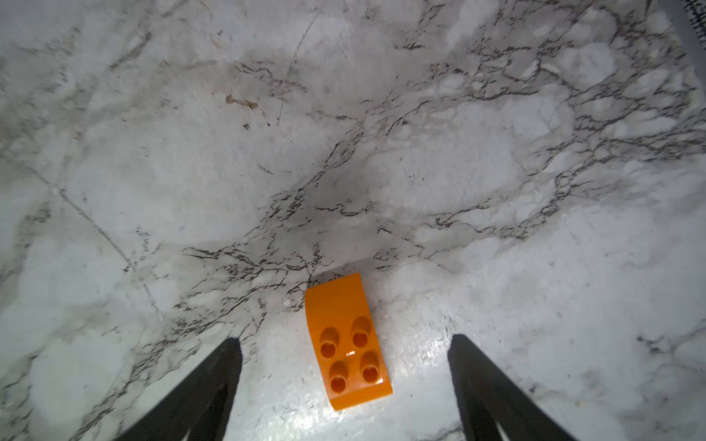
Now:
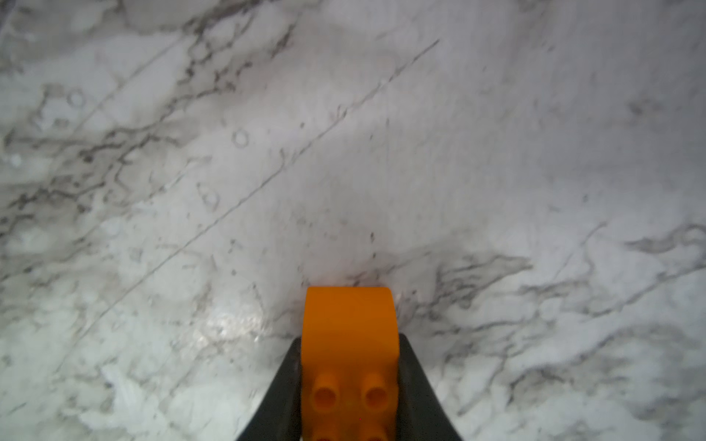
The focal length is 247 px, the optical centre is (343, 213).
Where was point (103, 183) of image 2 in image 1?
out of view
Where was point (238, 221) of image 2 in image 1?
out of view
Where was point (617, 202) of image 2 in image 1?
out of view
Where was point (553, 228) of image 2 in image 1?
out of view
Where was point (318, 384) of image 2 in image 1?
moved
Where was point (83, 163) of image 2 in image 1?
out of view
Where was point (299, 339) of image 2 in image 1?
moved
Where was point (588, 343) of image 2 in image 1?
out of view
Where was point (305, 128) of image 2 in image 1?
out of view
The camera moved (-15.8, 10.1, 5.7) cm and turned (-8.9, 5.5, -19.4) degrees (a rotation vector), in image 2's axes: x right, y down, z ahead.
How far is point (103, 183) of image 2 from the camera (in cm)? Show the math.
In image 1: out of view, so can't triangulate
Depth ≈ 8.7 cm
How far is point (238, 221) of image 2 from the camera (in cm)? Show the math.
In image 1: out of view, so can't triangulate
Depth ≈ 9.2 cm
